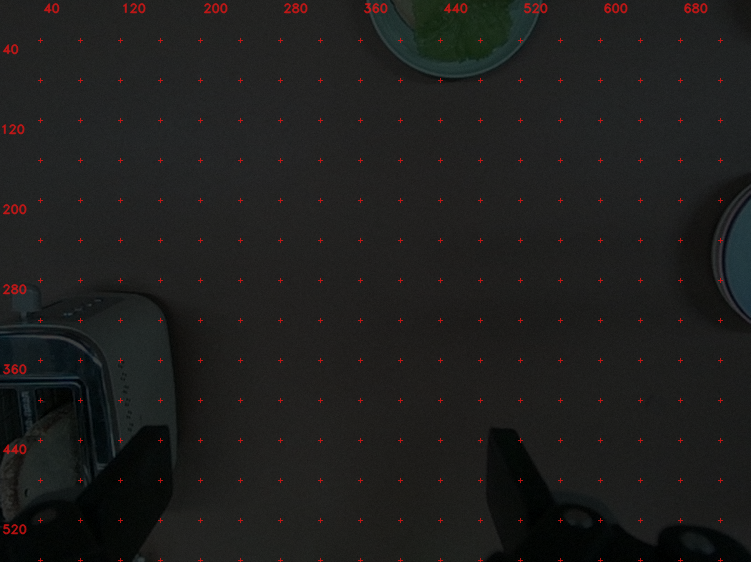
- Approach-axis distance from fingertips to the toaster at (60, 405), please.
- approximately 0.336 m
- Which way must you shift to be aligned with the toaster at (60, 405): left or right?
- left
